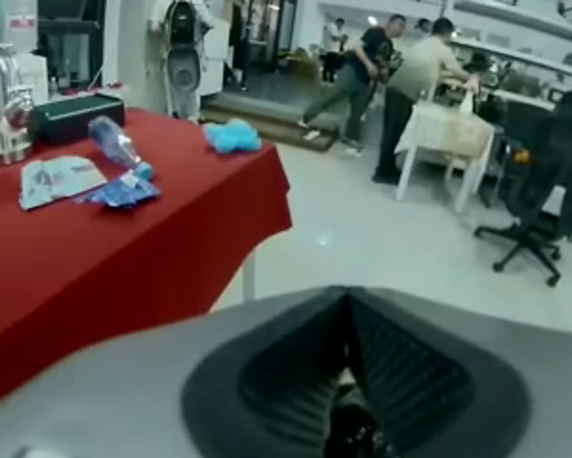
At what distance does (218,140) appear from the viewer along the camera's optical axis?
685 mm

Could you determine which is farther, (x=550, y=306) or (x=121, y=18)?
(x=121, y=18)

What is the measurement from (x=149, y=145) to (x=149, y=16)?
266.3 centimetres

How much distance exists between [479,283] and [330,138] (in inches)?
87.44

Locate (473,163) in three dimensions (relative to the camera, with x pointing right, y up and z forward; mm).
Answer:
(1405, 439, 1833)

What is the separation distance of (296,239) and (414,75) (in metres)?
1.667

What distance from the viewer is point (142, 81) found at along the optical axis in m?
2.631

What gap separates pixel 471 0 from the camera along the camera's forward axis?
68.32 inches

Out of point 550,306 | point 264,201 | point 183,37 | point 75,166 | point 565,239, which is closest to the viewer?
point 75,166

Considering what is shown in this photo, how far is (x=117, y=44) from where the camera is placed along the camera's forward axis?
2.539 meters

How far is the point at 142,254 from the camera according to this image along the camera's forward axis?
1.418ft

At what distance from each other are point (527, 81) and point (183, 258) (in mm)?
3516

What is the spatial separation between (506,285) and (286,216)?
4.698 ft

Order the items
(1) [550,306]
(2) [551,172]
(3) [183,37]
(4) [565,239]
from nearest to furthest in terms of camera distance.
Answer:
(2) [551,172]
(1) [550,306]
(4) [565,239]
(3) [183,37]

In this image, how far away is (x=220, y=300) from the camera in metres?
1.320

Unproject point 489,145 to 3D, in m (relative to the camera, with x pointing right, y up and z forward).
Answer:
(1.461, 0.537, 1.690)

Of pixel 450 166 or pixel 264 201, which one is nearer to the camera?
pixel 264 201

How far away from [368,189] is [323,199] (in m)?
0.459

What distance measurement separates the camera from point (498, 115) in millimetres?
2254

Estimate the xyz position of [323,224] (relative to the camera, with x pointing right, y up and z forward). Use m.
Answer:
(0.238, 0.027, 1.879)

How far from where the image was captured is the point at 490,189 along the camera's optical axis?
2.470 m

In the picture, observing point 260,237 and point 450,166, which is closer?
point 260,237

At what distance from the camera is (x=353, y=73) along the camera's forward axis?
2.630 meters
